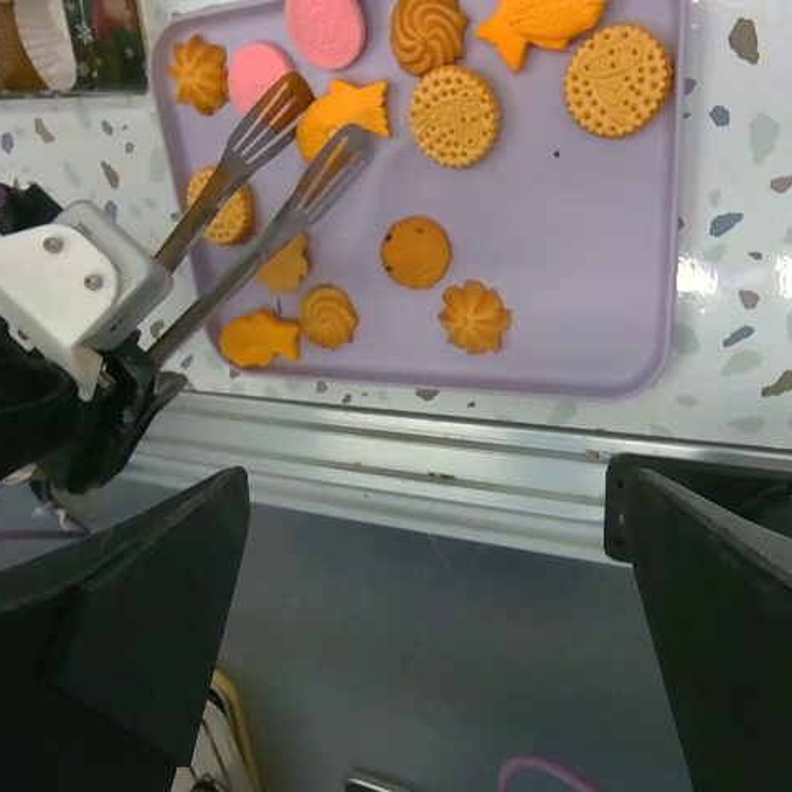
**The tray located at <561, 221> or the pink cookie located at <325, 28>: which is closer to the fingertips of the gripper?
(1) the tray
(2) the pink cookie**
(1) the tray

**If you start at the tray located at <561, 221> and move toward the swirl cookie located at <429, 28> in the picture, do you go down or up?
(1) up
(2) down**
(1) up

**Compared to the swirl cookie located at <429, 28>, does the tray located at <561, 221> lie to the left or the right in this wrist-camera image?
(1) left
(2) right**
(2) right

**Would the gripper's fingertips pass the swirl cookie located at <429, 28> on a forward move of 20 inches?
(1) No
(2) Yes**
(2) Yes

